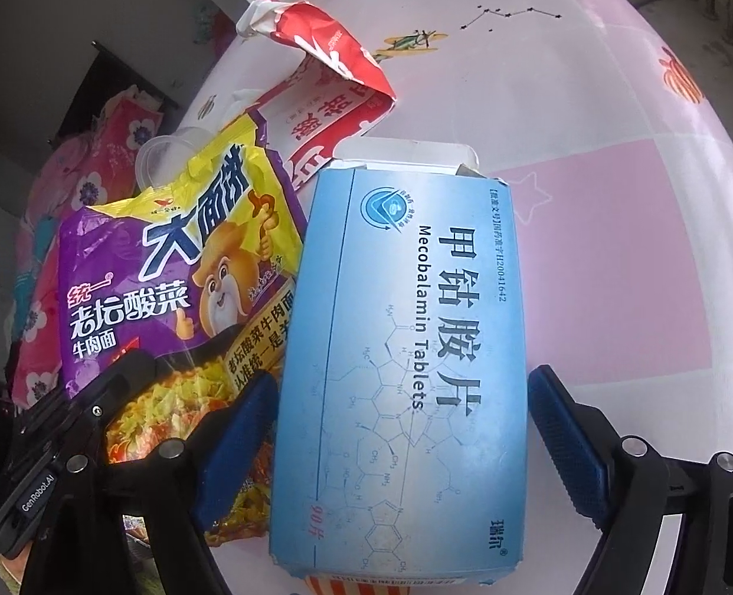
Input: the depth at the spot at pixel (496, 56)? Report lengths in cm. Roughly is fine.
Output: It's roughly 17 cm from the lens.
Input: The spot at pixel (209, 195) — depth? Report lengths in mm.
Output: 186 mm from the camera.
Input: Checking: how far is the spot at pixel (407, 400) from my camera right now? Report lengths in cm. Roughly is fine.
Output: Estimated at 9 cm.
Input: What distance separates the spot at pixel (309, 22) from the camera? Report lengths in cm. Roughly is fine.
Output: Looks like 16 cm.
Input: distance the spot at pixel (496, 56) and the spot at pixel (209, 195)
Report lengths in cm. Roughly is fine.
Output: My estimate is 19 cm.
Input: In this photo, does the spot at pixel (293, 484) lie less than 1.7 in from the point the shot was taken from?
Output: no
